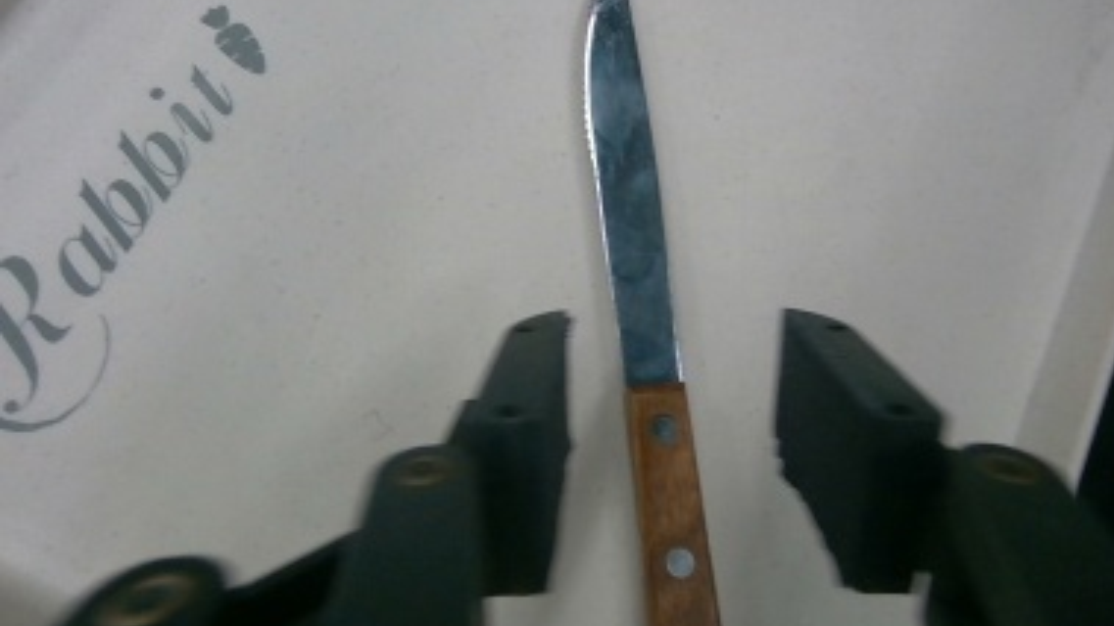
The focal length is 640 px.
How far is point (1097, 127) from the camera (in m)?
0.18
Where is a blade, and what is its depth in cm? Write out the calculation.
Pixel: (615, 110)
Endpoints: (597, 180), (655, 171)
Size in the image = sqrt((655 - 597)**2 + (180 - 171)**2) = 59 px
True size ~ 1.4 cm
Distance from the camera = focal length * true size / size in the image = 640 * 1.4 / 59 = 15.2 cm
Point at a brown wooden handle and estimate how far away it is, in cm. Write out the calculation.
Pixel: (680, 601)
Endpoints: (641, 531), (703, 525)
Size in the image = sqrt((703 - 641)**2 + (531 - 525)**2) = 62 px
True size ~ 1.1 cm
Distance from the camera = focal length * true size / size in the image = 640 * 1.1 / 62 = 11.4 cm
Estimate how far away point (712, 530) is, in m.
0.14
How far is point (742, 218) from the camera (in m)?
0.16
